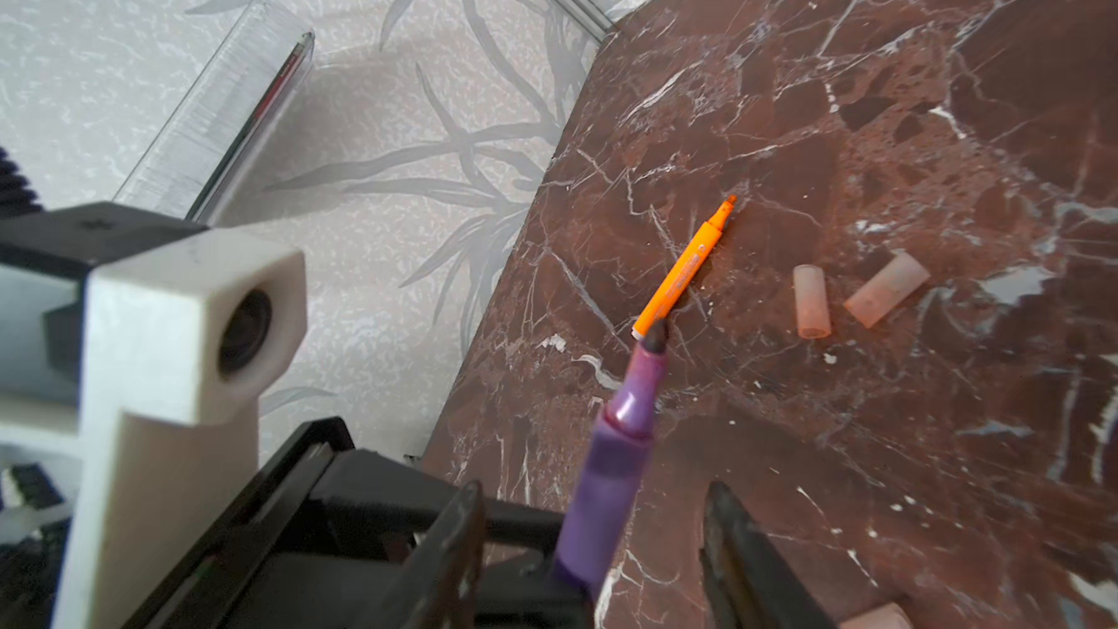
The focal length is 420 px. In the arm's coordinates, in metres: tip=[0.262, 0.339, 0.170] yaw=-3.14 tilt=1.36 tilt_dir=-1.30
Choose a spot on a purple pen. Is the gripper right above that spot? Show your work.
Purple pen: pixel (622, 438)
Spot straight below the gripper: (624, 511)
Offset right in the picture: about 0.010 m
Offset up in the picture: about 0.011 m
Picture right, in the arm's axes = (cos(yaw), sin(yaw)) = (cos(-3.14), sin(-3.14)) = (-1.000, -0.002)
Picture up, in the arm's axes = (-sin(yaw), cos(yaw)) = (0.002, -1.000)
Move = offset right * picture right + offset up * picture up = 0.010 * (-1.000, -0.002) + 0.011 * (0.002, -1.000) = (-0.010, -0.011) m
Target = tip + move = (0.262, 0.339) + (-0.010, -0.011) = (0.252, 0.328) m
Distance to move = sqrt((-0.010)^2 + (-0.011)^2) = 0.015 m
Lined up (within 0.02 m)? 0.015 < 0.02, so yes
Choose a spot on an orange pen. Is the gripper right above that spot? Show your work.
Orange pen: pixel (706, 237)
Spot straight below the gripper: (624, 511)
Offset right in the picture: about -0.029 m (measured parallel to the ground, though from here the point appears right of the landing spot)
Offset up in the picture: about 0.196 m
Picture right, in the arm's axes = (cos(yaw), sin(yaw)) = (cos(-3.14), sin(-3.14)) = (-1.000, -0.002)
Picture up, in the arm's axes = (-sin(yaw), cos(yaw)) = (0.002, -1.000)
Move = offset right * picture right + offset up * picture up = -0.029 * (-1.000, -0.002) + 0.196 * (0.002, -1.000) = (0.029, -0.196) m
Target = tip + move = (0.262, 0.339) + (0.029, -0.196) = (0.291, 0.143) m
Distance to move = sqrt(0.029^2 + (-0.196)^2) = 0.198 m
Lined up (within 0.02 m)? 0.198 >= 0.02, so no
